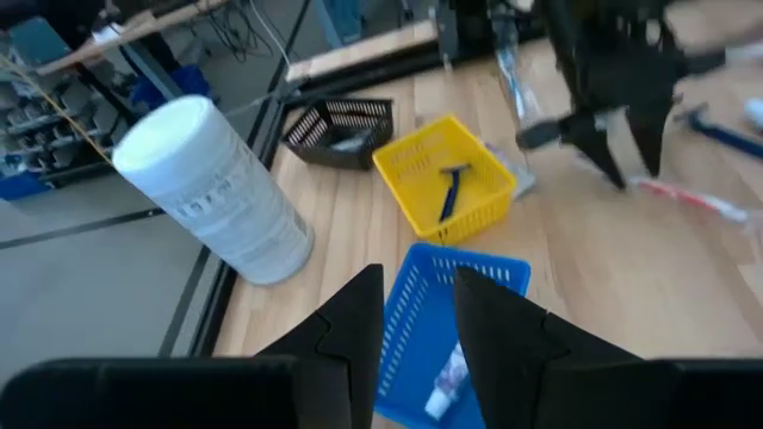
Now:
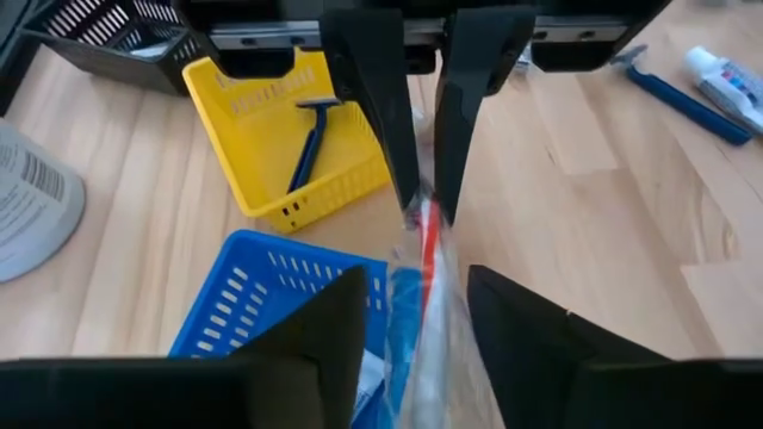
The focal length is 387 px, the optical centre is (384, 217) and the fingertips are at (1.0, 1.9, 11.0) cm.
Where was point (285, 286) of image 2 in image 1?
[439, 281]
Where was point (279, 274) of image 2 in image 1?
[437, 273]
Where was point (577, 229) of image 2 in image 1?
[649, 242]
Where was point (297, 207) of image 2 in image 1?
[446, 232]
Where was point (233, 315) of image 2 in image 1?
[409, 301]
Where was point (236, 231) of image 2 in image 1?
[414, 244]
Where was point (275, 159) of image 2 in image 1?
[428, 204]
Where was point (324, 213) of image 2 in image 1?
[461, 238]
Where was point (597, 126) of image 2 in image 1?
[667, 168]
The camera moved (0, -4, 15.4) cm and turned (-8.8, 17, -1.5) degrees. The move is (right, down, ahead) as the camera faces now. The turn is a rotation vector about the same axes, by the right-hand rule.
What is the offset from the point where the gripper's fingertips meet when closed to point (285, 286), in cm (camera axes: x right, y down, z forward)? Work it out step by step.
In image 1: (439, 281)
Lens distortion: small
Corrected for the turn = (439, 281) rotated by (8.8, -17, 1.5) degrees = (322, 221)
Parallax in y = 221 - 286 = -65 px
Pixels from centre = 221 - 217 = 4 px
Depth = (focal length · move down - pixels from centre · move ahead) / parallax = (387 · (-4) - 4 · 15.4) / (-65) = (-1548 - 61.6) / (-65) = -1609.6 / (-65) = 24.8 cm
Right of the camera = (x - centre x) · depth / focal length = (285 - 384) · 24.8 / 387 = -6.3 cm
Down from the camera = (y - centre y) · depth / focal length = (286 - 217) · 24.8 / 387 = 4.4 cm
Offset = (right, down, depth) - fingertips = (-6.3, 4.4, 24.8) - (1.0, 1.9, 11.0) = (-7.3, 2.5, 13.8) cm
Would closing now pinch that exact spot? no
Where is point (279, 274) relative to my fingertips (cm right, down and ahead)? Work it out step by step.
In image 1: (437, 273)
Lens distortion: small
Corrected for the turn = (437, 273) rotated by (8.8, -17, 1.5) degrees = (320, 213)
Parallax in y = 213 - 274 = -61 px
Pixels from centre = 213 - 217 = -4 px
Depth = (focal length · move down - pixels from centre · move ahead) / parallax = (387 · (-4) - (-4) · 15.4) / (-61) = (-1548 - (-61.6)) / (-61) = -1486.4 / (-61) = 24.4 cm
Right of the camera = (x - centre x) · depth / focal length = (279 - 384) · 24.4 / 387 = -6.6 cm
Down from the camera = (y - centre y) · depth / focal length = (274 - 217) · 24.4 / 387 = 3.6 cm
Offset = (right, down, depth) - fingertips = (-6.6, 3.6, 24.4) - (1.0, 1.9, 11.0) = (-7.6, 1.7, 13.4) cm
Would closing now pinch that exact spot? no
